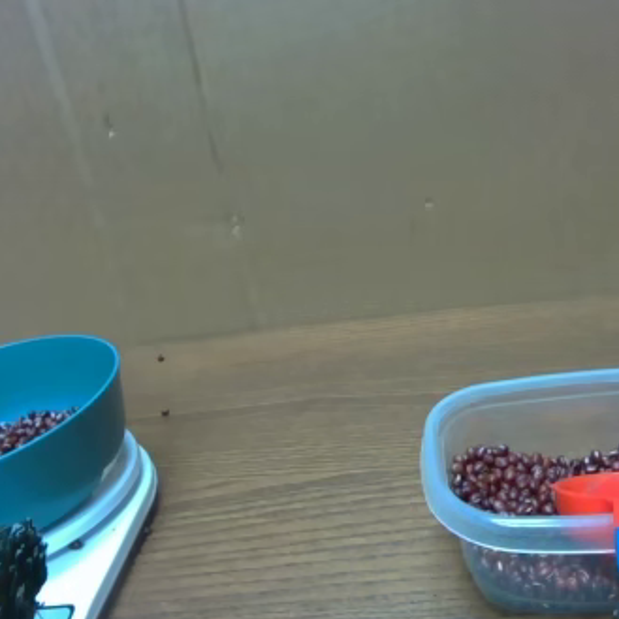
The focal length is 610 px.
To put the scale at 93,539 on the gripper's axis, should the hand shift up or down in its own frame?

down

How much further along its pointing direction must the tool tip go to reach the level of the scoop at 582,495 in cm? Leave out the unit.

15.4

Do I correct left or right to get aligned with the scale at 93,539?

left

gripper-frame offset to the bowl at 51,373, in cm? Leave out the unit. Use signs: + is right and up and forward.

-21.2, -13.4, 31.1

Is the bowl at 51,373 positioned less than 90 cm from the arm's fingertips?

yes

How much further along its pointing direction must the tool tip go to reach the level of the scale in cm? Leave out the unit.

19.9

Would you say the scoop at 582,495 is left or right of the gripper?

right

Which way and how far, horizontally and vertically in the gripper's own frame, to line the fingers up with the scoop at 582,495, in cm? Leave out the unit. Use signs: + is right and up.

10.9, -11.3

